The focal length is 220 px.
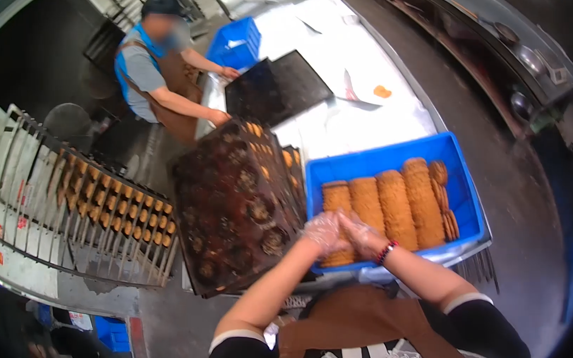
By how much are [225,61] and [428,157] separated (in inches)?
53.81

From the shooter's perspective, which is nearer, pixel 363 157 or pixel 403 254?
pixel 403 254

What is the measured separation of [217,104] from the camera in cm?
130.8

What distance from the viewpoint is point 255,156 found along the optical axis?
30.39 inches

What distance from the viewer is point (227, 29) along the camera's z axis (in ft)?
4.984

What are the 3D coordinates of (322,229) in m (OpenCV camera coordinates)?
(0.090, 0.129, 0.537)

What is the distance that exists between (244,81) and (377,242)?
1270 mm

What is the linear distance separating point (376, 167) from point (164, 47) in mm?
1230

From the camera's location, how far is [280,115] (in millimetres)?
1077

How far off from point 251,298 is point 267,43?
1.655 metres

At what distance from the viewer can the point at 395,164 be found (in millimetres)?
709

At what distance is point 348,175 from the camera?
754 mm

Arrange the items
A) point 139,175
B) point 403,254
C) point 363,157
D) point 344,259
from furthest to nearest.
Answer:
1. point 139,175
2. point 363,157
3. point 344,259
4. point 403,254

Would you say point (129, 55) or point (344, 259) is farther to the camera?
point (129, 55)

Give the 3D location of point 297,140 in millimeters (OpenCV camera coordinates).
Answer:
(49, -181, 1005)

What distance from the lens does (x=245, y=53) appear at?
52.79 inches

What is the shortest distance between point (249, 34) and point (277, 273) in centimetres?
157.2

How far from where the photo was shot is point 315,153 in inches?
35.57

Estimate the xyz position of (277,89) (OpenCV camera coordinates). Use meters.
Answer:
(-0.053, -0.508, 1.164)

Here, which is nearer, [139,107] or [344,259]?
[344,259]

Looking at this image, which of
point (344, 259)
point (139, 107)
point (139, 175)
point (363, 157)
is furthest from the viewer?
point (139, 175)

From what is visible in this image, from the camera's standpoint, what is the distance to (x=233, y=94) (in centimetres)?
132.7

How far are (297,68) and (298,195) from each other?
802mm
